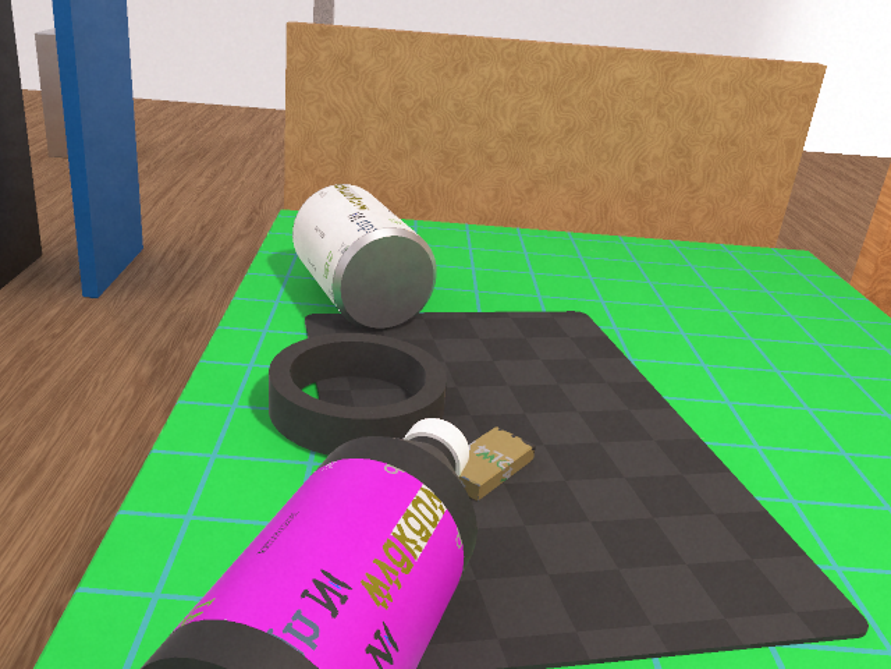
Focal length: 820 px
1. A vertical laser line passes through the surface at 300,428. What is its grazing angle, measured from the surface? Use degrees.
0
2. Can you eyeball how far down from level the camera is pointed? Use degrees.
25
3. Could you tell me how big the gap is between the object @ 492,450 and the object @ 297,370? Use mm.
25
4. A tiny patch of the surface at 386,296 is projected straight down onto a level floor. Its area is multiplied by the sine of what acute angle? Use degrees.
0
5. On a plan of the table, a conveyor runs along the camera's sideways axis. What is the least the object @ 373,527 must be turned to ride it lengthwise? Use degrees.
71
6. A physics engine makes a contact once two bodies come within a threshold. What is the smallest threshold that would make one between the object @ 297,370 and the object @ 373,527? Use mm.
37
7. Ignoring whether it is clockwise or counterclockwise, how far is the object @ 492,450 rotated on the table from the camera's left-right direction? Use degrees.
53
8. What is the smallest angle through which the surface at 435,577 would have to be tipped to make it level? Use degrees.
66
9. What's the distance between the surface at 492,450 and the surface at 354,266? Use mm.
168
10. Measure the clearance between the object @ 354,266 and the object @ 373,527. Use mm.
176
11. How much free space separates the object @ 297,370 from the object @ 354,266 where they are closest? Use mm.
42
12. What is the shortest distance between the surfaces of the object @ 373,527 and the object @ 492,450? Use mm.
22
